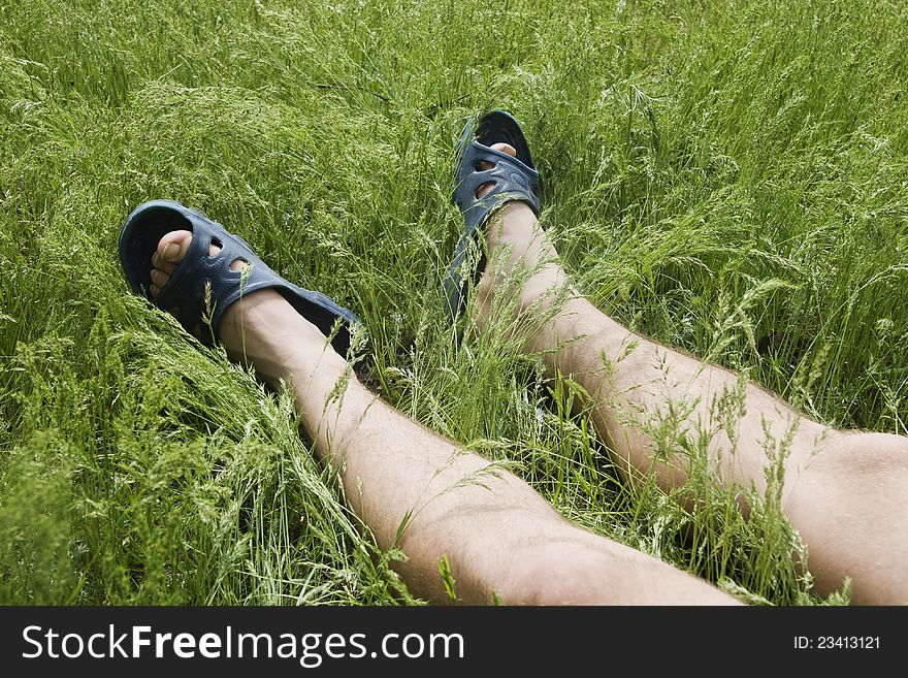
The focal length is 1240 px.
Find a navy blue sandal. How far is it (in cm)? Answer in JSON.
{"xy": [215, 275], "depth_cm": 116.6}
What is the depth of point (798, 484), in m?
0.917
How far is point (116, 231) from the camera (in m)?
1.172
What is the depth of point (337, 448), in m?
0.998
